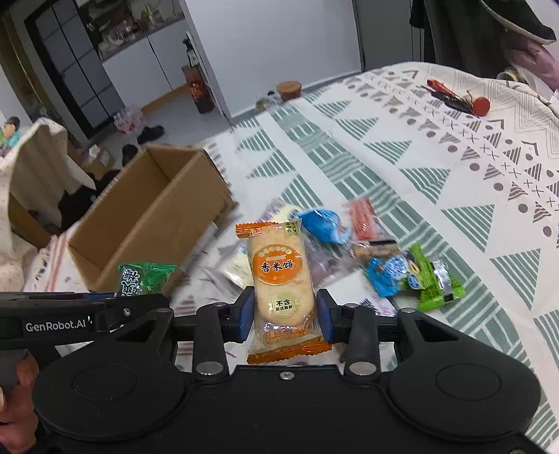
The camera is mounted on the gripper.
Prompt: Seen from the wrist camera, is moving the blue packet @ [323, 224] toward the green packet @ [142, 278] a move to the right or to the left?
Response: Left.

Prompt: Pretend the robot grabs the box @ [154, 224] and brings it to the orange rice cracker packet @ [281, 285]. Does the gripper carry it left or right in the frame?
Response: Right.

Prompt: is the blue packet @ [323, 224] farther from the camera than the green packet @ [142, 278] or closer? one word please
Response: Farther.

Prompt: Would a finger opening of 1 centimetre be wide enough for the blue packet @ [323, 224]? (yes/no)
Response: No.

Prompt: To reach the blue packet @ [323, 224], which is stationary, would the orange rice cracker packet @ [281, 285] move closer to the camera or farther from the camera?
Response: Farther.

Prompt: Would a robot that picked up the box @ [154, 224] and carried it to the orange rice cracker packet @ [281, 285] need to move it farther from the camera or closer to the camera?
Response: Closer.

